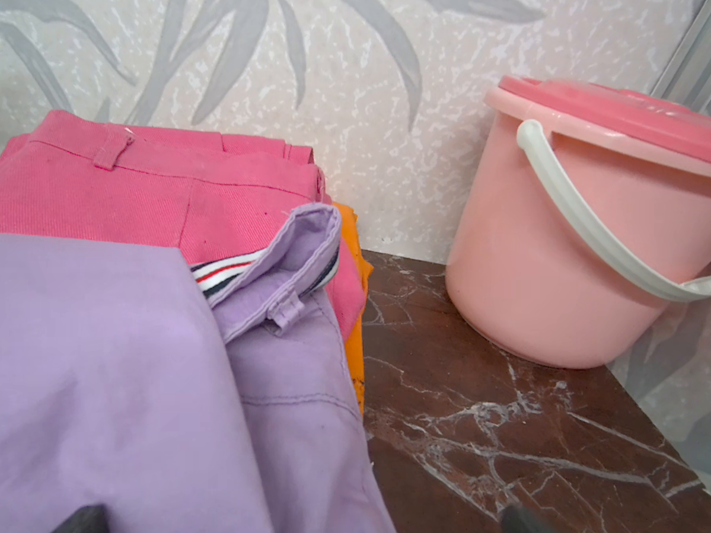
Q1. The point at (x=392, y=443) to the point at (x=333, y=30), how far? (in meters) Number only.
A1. 0.366

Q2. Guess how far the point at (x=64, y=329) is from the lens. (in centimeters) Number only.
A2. 10.7

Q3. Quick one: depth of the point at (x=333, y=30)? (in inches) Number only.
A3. 16.5

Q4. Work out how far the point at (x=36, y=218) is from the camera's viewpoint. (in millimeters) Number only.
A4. 190

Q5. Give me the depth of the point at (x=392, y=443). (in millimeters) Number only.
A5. 259

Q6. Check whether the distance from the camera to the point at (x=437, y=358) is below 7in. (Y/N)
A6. N

